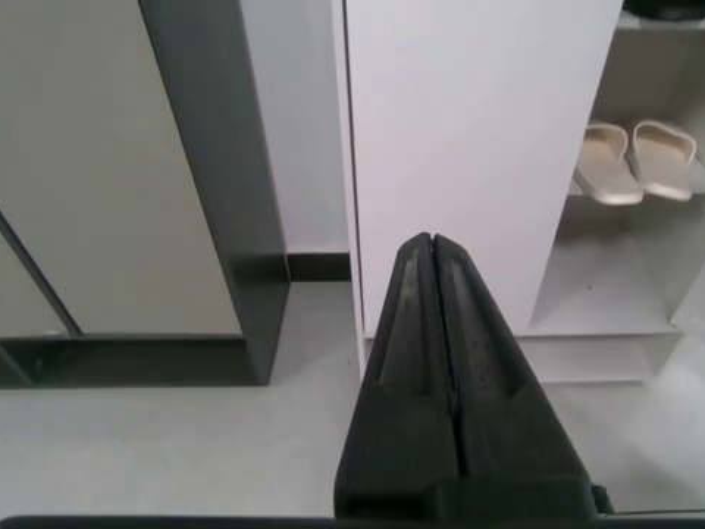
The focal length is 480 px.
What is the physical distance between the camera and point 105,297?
0.69m

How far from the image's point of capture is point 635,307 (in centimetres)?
72.4

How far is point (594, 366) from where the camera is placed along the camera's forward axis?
78.7cm

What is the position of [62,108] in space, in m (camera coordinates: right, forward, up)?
(-0.291, 0.510, 0.157)

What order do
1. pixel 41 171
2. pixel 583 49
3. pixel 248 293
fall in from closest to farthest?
pixel 583 49, pixel 41 171, pixel 248 293

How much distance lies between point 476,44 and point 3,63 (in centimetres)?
44.5

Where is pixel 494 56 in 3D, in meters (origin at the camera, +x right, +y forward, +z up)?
(0.133, 0.447, 0.195)

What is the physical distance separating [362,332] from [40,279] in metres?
0.44

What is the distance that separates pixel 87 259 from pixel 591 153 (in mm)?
682

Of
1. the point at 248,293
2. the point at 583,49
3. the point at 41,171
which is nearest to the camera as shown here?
the point at 583,49

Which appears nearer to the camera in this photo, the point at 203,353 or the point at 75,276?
the point at 75,276

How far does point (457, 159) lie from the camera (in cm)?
52.0

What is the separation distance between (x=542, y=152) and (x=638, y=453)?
51.5 cm

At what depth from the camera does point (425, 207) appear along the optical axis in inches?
22.20

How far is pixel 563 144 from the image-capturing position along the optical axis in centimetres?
50.2

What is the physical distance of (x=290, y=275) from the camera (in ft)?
3.31

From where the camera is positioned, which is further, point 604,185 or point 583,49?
point 604,185

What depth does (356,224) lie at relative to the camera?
58.4cm

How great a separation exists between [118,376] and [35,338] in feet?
0.44

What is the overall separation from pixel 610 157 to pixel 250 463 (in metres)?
0.68

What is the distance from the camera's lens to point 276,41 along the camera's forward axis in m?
0.72

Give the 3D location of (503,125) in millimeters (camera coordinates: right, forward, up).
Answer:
(156, 492, 144)
